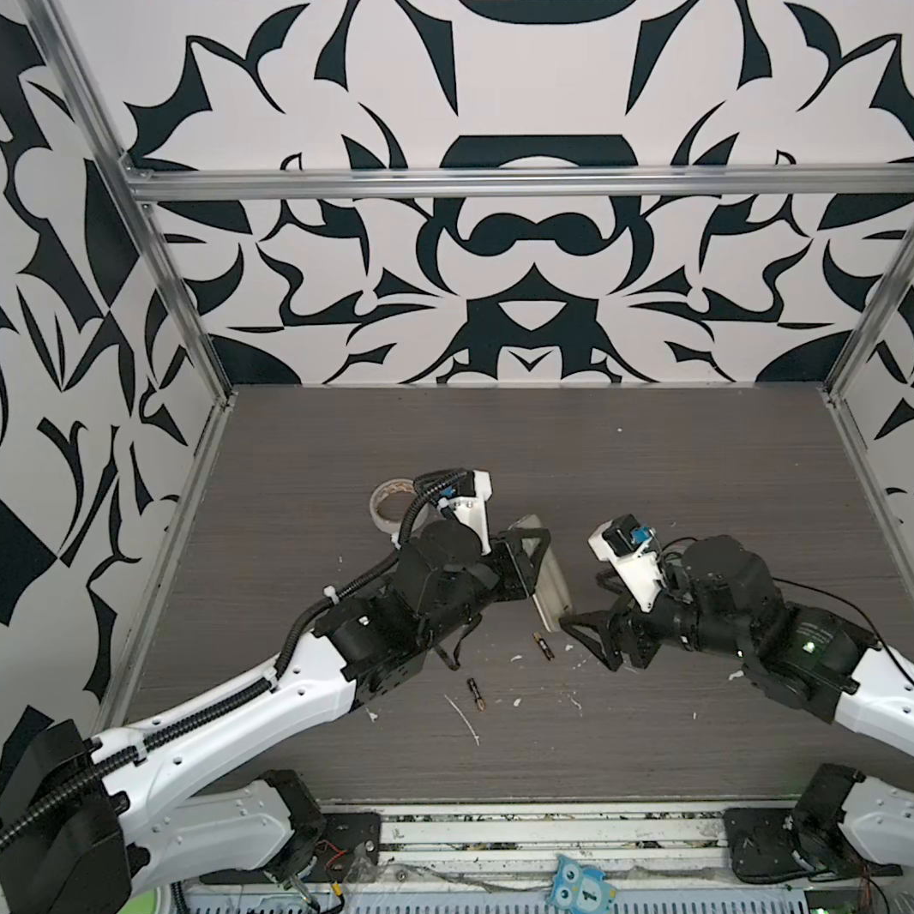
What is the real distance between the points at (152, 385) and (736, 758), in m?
1.020
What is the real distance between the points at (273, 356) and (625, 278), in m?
0.655
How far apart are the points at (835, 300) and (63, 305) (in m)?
1.189
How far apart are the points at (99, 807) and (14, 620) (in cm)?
45.8
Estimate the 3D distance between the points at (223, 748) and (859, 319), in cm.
117.8
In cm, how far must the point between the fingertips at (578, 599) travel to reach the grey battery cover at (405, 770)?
31.9
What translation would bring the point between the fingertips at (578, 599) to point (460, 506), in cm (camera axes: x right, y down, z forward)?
-13.0, -11.1, -6.0
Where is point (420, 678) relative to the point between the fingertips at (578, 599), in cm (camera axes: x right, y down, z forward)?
-16.0, 3.8, -15.1
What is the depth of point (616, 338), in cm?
119.3
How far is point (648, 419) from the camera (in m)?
1.255
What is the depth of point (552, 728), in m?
0.846
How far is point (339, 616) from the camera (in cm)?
56.3
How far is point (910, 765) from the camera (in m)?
0.507
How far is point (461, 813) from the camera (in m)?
0.784
